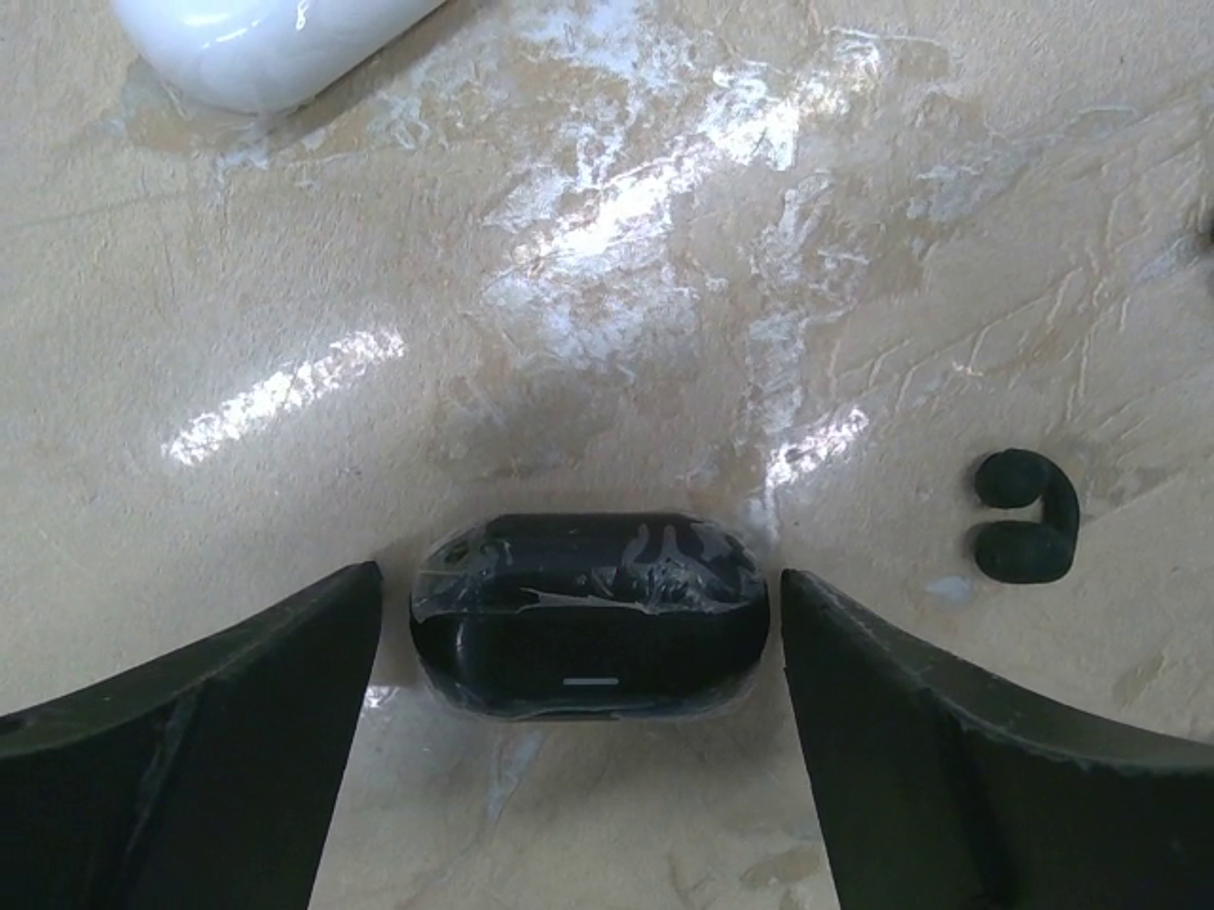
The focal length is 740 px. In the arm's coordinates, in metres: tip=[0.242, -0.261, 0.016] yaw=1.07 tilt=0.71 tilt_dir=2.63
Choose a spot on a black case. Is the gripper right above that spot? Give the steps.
Black case: at (592, 615)
Spot straight below the gripper: (578, 582)
Gap right in the image ≈ 0.003 m
Gap up in the image ≈ 0.001 m
Image right, in the arm's axes = (cos(yaw), sin(yaw)) = (cos(1.07), sin(1.07)) = (0.480, 0.877)
Image up, in the arm's axes = (-sin(yaw), cos(yaw)) = (-0.877, 0.480)
Move = gap right · image right + gap up · image up = 0.003 · (0.480, 0.877) + 0.001 · (-0.877, 0.480) = (0.001, 0.003) m
Target = tip + move = (0.242, -0.261) + (0.001, 0.003) = (0.243, -0.258) m
Length of the move = √(0.001² + 0.003²) = 0.003 m
Lined up (within 0.02 m)? 0.003 < 0.02, so yes
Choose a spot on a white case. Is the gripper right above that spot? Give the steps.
White case: at (268, 46)
Spot straight below the gripper: (578, 582)
Gap right in the image ≈ -0.049 m
Gap up in the image ≈ 0.093 m
Image right, in the arm's axes = (cos(yaw), sin(yaw)) = (cos(1.07), sin(1.07)) = (0.480, 0.877)
Image up, in the arm's axes = (-sin(yaw), cos(yaw)) = (-0.877, 0.480)
Move = gap right · image right + gap up · image up = -0.049 · (0.480, 0.877) + 0.093 · (-0.877, 0.480) = (-0.105, 0.002) m
Target = tip + move = (0.242, -0.261) + (-0.105, 0.002) = (0.137, -0.259) m
Length of the move = √((-0.105)² + 0.002²) = 0.105 m
Lined up (within 0.02 m)? 0.105 ≥ 0.02, so no
